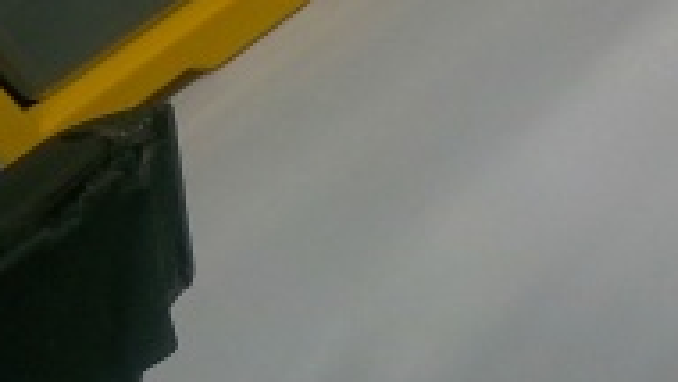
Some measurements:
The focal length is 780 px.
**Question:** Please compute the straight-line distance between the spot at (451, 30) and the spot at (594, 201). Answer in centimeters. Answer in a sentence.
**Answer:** The direct distance between the spot at (451, 30) and the spot at (594, 201) works out to 9.6 centimeters.

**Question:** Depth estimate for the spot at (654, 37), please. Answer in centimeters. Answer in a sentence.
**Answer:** The depth of the spot at (654, 37) is 25.8 centimeters.

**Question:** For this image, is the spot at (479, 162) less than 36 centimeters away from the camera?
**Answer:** yes

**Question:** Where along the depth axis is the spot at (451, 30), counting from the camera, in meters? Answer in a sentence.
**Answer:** Relative to the camera, the spot at (451, 30) sits at a depth of 0.291 meters.

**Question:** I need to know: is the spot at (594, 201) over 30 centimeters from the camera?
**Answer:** no

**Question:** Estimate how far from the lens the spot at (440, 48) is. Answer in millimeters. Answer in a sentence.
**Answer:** The spot at (440, 48) lies at roughly 288 millimeters from the camera.

